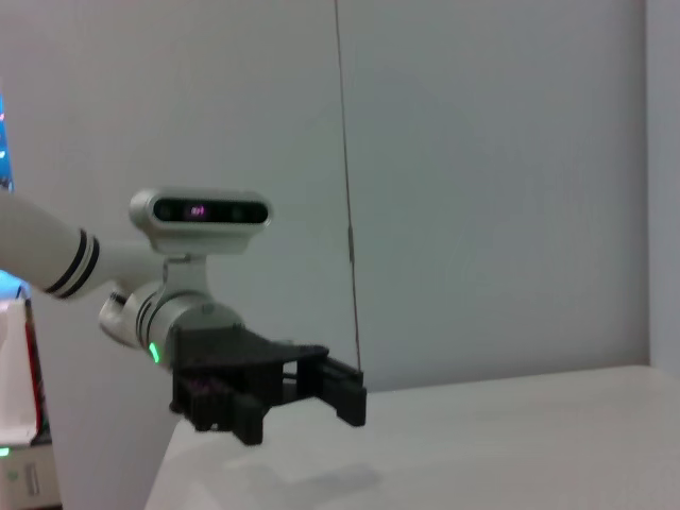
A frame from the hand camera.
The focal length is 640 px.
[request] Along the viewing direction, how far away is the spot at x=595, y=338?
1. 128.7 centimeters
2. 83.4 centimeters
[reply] 2
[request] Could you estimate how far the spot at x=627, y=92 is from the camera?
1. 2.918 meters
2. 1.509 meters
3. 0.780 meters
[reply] 3
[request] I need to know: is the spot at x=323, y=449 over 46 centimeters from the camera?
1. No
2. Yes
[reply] 2
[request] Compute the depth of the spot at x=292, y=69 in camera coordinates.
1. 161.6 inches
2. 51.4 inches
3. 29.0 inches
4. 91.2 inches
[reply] 3
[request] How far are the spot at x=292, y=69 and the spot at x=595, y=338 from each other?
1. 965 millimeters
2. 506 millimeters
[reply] 2
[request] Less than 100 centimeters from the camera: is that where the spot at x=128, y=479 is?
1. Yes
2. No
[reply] 1
